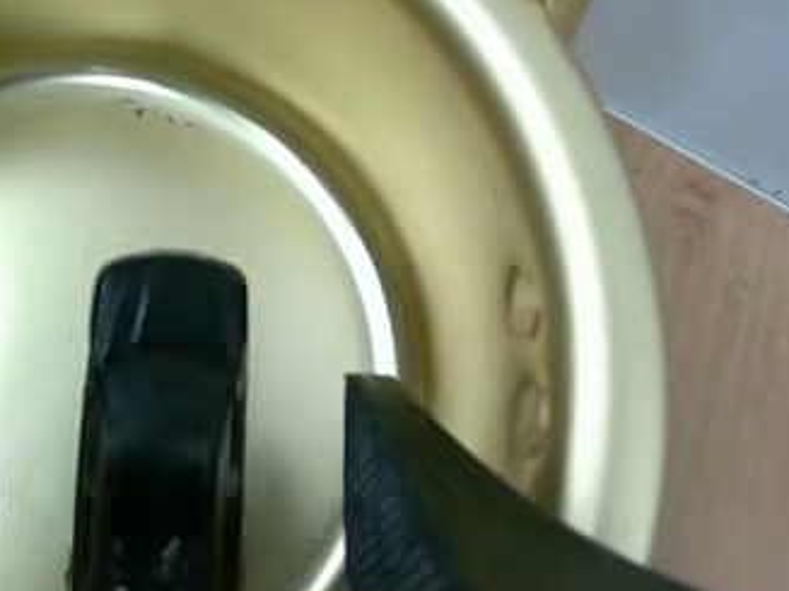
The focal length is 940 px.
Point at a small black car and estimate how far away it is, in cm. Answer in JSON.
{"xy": [160, 461], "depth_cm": 13.8}
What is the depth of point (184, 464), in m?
0.138
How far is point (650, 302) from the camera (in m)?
0.110
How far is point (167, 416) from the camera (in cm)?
13.9
